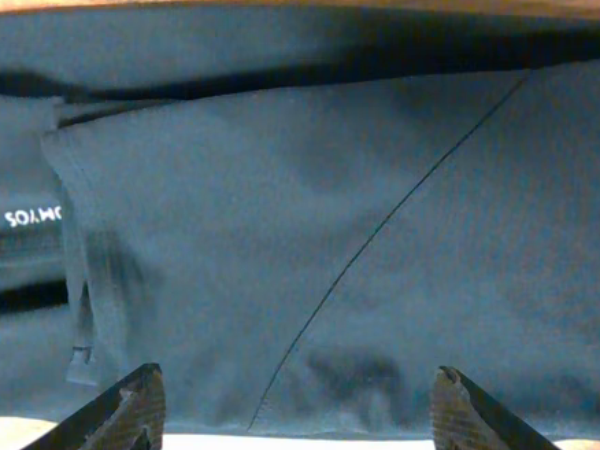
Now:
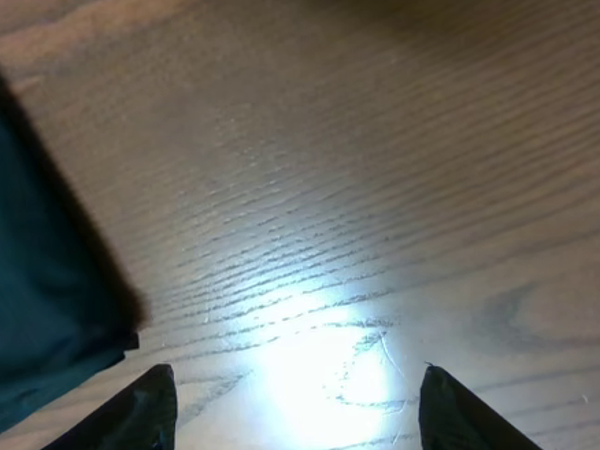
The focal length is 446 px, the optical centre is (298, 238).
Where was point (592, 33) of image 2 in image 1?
out of view
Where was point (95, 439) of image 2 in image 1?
on the gripper
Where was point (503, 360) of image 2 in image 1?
out of view
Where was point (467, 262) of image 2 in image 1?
out of view
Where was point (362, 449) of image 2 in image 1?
out of view
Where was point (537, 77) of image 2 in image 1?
out of view
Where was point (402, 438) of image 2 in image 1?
out of view
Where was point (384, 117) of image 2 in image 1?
out of view
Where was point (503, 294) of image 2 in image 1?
out of view
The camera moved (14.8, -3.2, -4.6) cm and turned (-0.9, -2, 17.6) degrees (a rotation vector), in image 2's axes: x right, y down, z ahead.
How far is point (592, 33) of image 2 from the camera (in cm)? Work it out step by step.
Same point in image 1: out of view, so can't triangulate
Depth ~ 18.7 cm
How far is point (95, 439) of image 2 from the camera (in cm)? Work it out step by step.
Same point in image 1: it moves with the camera, so can't triangulate
Depth ~ 6.2 cm
